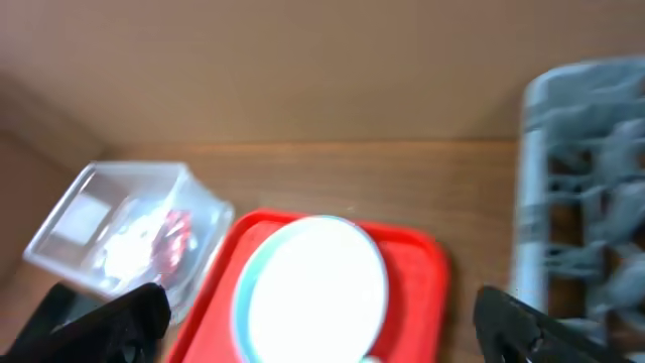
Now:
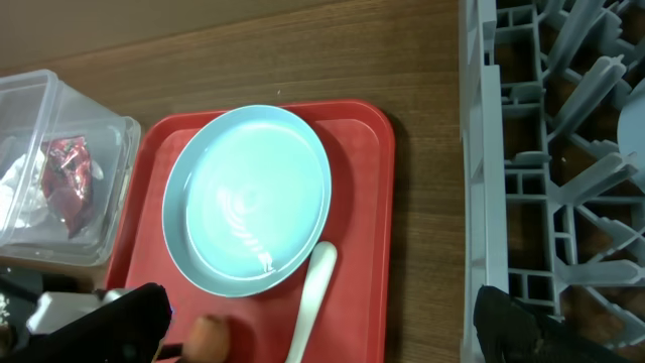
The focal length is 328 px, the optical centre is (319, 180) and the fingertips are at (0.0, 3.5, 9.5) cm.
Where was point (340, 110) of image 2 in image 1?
[403, 237]
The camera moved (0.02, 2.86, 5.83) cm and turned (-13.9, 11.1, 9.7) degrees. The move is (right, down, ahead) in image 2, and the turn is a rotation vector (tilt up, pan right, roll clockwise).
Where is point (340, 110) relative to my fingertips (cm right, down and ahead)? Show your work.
In image 1: (403, 237)
Lens distortion: small
Without the rotation = (403, 237) rotated by (13.9, -11.1, -9.7) degrees = (339, 147)
Shift in y = 147 − 110 = 37 px
Pixels from centre = 147 − 180 = -33 px
Depth = (focal length × move down − pixels from centre × move ahead) / shift = (328 × 2.86 − (-33) × 5.83) / 37 = (938.08 − (-192.39)) / 37 = 1130.47 / 37 = 30.6 cm
Right of the camera = (x − centre x) × depth / focal length = (340 − 319) × 30.6 / 328 = 2.0 cm
Down from the camera = (y − centre y) × depth / focal length = (110 − 180) × 30.6 / 328 = -6.5 cm
From the fingertips = (right, down, depth) − fingertips = (2.0, -6.5, 30.6) − (0.0, 3.5, 9.5) = (2.0, -10.0, 21.1) cm
Between the fingers? no
